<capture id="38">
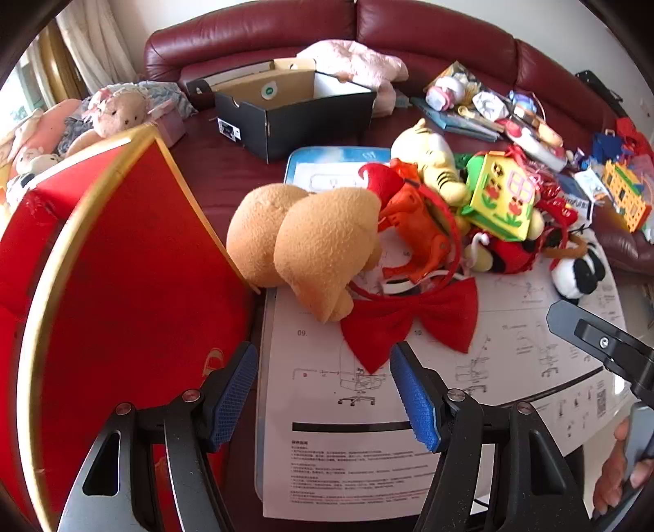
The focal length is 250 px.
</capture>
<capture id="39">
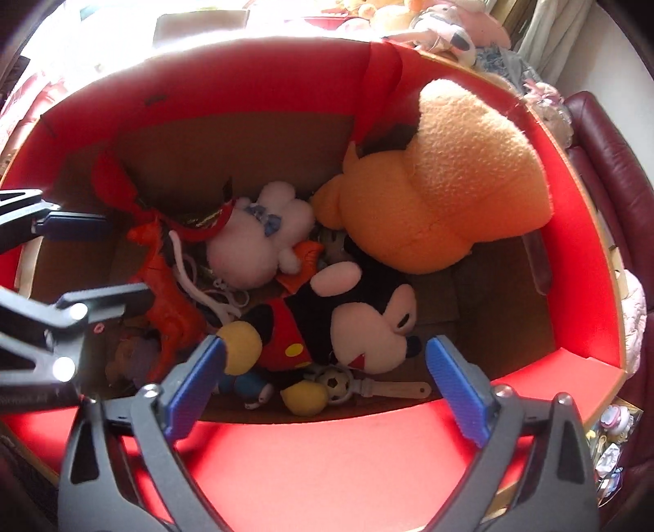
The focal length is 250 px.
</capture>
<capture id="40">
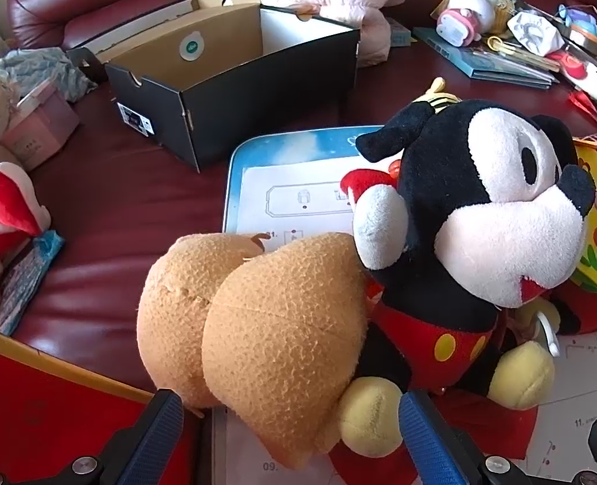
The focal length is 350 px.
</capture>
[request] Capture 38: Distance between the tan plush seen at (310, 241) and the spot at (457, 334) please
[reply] 0.199 m
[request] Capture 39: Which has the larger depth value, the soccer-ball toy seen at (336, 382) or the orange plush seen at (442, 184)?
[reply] the soccer-ball toy
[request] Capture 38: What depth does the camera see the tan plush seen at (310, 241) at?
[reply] 0.198 m
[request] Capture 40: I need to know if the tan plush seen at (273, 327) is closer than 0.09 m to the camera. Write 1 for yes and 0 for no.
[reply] 0
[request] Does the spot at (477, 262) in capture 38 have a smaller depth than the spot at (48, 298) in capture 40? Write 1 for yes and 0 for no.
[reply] 1
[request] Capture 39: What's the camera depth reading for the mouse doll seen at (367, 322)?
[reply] 0.191 m
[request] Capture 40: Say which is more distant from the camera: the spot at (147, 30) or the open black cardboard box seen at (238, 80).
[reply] the spot at (147, 30)
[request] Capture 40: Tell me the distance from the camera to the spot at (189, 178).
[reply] 0.421 m
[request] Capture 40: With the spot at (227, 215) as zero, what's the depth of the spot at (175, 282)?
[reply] -0.163 m
